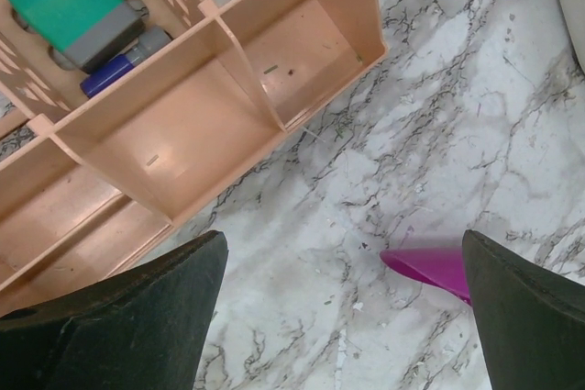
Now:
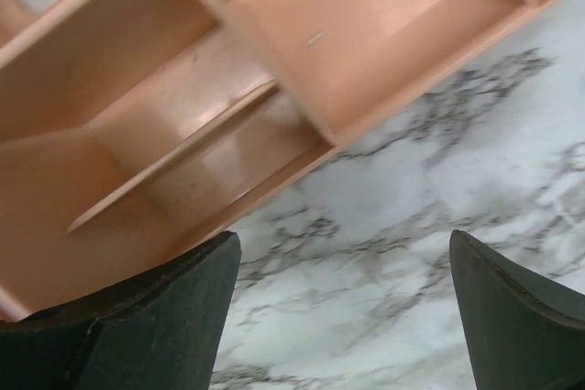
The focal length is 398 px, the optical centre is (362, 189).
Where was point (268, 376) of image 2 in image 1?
hidden
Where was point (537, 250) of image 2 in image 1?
[297, 161]
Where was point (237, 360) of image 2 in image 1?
hidden
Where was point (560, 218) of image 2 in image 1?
[305, 134]
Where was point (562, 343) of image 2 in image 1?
on the gripper
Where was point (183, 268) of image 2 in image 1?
on the gripper
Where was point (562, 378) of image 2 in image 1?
on the gripper
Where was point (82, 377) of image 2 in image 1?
on the gripper
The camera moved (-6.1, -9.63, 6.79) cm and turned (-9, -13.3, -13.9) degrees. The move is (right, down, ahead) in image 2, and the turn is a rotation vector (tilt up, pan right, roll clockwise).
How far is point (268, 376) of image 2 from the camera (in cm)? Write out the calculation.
In image 1: hidden, so can't triangulate
Depth ≈ 21.0 cm
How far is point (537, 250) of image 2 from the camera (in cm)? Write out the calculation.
In image 1: (297, 161)
Lens distortion: small
Without the rotation = (297, 161) rotated by (9, 13.3, 13.9) degrees = (405, 94)
Parallax in y = 94 − 250 = -156 px
Pixels from centre = 94 − 189 = -95 px
Depth = (focal length × move down − pixels from centre × move ahead) ÷ parallax = (398 × (-9.63) − (-95) × 6.79) ÷ (-156) = (-3832.74 − (-645.05)) ÷ (-156) = -3187.69 ÷ (-156) = 20.4 cm
